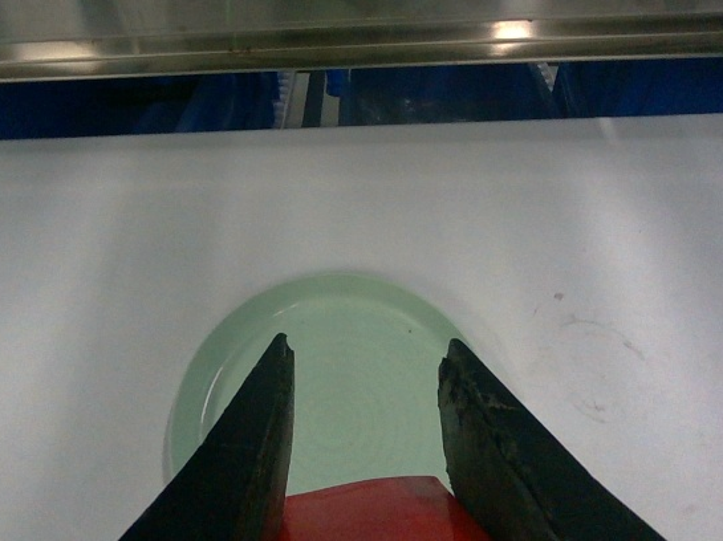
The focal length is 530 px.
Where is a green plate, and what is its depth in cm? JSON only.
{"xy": [342, 370], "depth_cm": 32.9}
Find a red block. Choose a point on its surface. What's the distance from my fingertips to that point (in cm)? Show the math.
Where the fingertips would meet: at (361, 356), depth ≈ 10.1 cm
Red block: at (370, 511), depth ≈ 8.2 cm
Ahead = object depth - fingertip depth = 8.2 - 10.1 = -1.9 cm
Right of the fingertips ≈ 0.0 cm
Down from the fingertips ≈ 2.0 cm
Distance = √(ahead² + right² + down²) = √((-1.9)² + 0.0² + 2.0²) = 2.8 cm
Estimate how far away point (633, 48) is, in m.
0.36
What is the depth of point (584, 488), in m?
0.07
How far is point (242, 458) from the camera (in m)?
0.07
